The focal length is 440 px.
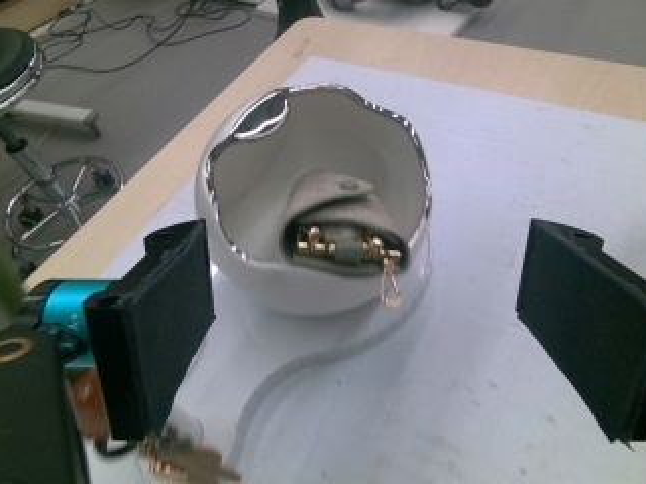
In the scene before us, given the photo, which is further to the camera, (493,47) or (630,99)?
(493,47)

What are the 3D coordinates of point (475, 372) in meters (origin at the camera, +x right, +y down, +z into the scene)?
(0.088, 0.075, 0.252)

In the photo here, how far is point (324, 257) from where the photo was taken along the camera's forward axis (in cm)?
19.9

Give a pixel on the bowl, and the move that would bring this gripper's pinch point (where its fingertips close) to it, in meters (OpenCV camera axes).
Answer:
(253, 182), offset (-0.055, -0.045, 0.167)

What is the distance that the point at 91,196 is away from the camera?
122.2 centimetres

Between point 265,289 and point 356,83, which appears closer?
point 265,289

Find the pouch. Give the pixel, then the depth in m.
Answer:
[344,226], 0.203 m

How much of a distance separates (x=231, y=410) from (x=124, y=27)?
221.4 centimetres

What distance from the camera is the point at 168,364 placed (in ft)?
0.267

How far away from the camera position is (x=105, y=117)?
157.1 cm

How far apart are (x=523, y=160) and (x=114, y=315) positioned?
13.70 inches

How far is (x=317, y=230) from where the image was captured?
0.658 feet

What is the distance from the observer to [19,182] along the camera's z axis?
4.717 feet

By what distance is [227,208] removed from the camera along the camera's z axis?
0.811ft

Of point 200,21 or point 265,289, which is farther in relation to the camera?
point 200,21

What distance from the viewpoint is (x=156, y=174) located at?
0.415 meters

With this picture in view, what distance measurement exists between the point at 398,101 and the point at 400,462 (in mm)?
311

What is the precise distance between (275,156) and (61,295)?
0.217 metres

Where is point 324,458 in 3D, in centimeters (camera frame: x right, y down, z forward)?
(0.1, 11.7, 23.5)
